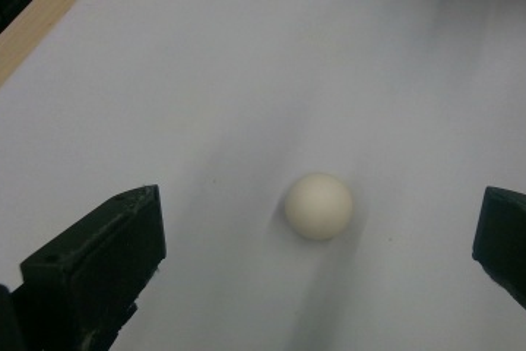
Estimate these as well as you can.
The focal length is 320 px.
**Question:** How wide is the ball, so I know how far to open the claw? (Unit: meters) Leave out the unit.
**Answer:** 0.040

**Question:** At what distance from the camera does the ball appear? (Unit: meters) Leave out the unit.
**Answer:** 0.180

